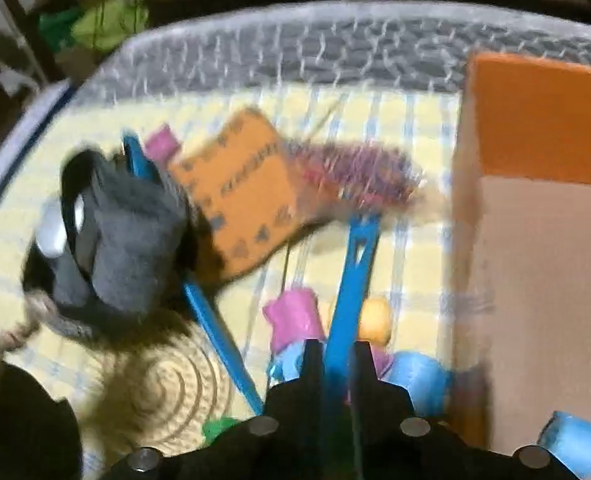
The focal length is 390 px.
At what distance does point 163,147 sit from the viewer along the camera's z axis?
11.91 inches

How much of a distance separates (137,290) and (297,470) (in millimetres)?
132

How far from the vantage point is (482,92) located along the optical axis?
0.631 ft

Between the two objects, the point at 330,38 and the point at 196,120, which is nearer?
the point at 196,120

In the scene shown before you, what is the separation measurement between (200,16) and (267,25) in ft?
2.12

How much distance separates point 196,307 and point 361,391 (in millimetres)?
126

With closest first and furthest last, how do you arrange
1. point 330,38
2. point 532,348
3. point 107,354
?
point 532,348 < point 107,354 < point 330,38

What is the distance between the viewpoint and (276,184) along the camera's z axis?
0.25 m

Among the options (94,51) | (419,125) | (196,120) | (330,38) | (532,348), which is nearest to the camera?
(532,348)

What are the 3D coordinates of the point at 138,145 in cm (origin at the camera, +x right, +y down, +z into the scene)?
(-9.9, -5.9, 22.4)

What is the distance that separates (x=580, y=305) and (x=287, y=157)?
0.672 feet

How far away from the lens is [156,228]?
0.17 m

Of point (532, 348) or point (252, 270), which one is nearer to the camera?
point (532, 348)

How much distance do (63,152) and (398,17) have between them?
1.358 feet

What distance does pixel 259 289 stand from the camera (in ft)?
0.75

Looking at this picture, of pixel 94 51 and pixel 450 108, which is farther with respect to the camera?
pixel 94 51

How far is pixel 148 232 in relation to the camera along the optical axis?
0.17 m

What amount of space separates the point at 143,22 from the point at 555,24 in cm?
117.2

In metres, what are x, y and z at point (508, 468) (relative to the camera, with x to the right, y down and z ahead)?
(0.041, 0.046, 0.059)

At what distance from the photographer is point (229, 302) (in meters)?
0.23

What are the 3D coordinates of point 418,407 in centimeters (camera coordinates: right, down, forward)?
(5.5, 7.7, 15.9)

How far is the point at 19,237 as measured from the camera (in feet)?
1.03

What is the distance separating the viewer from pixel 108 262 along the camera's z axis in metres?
0.18
